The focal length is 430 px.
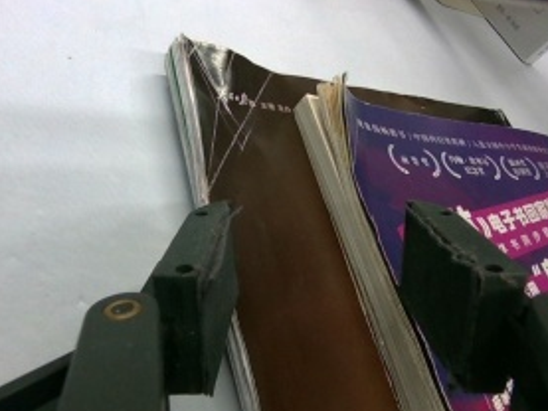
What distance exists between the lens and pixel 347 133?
0.484 feet

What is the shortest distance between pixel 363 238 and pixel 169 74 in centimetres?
8.4

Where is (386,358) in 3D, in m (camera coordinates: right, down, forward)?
(0.033, 0.045, 0.125)

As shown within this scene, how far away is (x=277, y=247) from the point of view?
0.130m

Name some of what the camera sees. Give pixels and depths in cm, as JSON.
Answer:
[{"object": "stacked magazines", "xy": [301, 293], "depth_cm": 12.6}]

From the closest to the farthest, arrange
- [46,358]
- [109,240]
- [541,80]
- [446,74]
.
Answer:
[46,358] → [109,240] → [446,74] → [541,80]

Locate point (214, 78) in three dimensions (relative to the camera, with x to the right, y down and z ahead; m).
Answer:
(-0.020, -0.043, 0.147)

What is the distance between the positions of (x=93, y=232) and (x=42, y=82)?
0.053 meters

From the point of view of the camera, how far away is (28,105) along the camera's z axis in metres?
0.125

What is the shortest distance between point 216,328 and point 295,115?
0.346ft

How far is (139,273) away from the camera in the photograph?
0.114 metres

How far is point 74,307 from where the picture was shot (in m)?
0.103

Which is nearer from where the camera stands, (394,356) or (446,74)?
(394,356)

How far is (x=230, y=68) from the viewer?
0.154 metres

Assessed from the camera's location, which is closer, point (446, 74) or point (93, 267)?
point (93, 267)

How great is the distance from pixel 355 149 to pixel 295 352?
71mm

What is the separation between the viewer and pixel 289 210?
0.139 m

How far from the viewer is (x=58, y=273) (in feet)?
0.346
